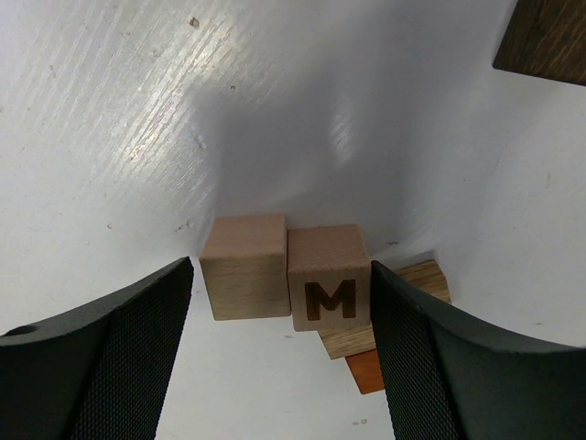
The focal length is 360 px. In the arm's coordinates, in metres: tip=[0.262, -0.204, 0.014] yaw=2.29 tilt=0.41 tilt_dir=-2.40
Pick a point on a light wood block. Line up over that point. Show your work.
Light wood block: at (243, 260)
Spot straight below the gripper: (277, 264)
Offset right in the picture ≈ -0.011 m
Offset up in the picture ≈ 0.016 m
Picture right, in the arm's axes = (cos(yaw), sin(yaw)) = (cos(2.29), sin(2.29)) = (-0.659, 0.752)
Picture up, in the arm's axes = (-sin(yaw), cos(yaw)) = (-0.752, -0.659)
Move = offset right × picture right + offset up × picture up = -0.011 × (-0.659, 0.752) + 0.016 × (-0.752, -0.659) = (-0.005, -0.019) m
Target = tip + move = (0.262, -0.204) + (-0.005, -0.019) = (0.257, -0.223) m
Length of the move = √((-0.005)² + (-0.019)²) = 0.01965 m
Lined up to begin with (within 0.02 m)? 0.01965 < 0.02, so yes
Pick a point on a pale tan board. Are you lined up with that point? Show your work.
Pale tan board: at (426, 275)
Spot straight below the gripper: (277, 264)
Offset right in the picture ≈ 0.063 m
Offset up in the picture ≈ -0.006 m
Picture right, in the arm's axes = (cos(yaw), sin(yaw)) = (cos(2.29), sin(2.29)) = (-0.659, 0.752)
Picture up, in the arm's axes = (-sin(yaw), cos(yaw)) = (-0.752, -0.659)
Move = offset right × picture right + offset up × picture up = 0.063 × (-0.659, 0.752) + (-0.006) × (-0.752, -0.659) = (-0.037, 0.051) m
Target = tip + move = (0.262, -0.204) + (-0.037, 0.051) = (0.225, -0.153) m
Length of the move = √((-0.037)² + 0.051²) = 0.063 m
Lined up (within 0.02 m)? 0.063 ≥ 0.02, so no
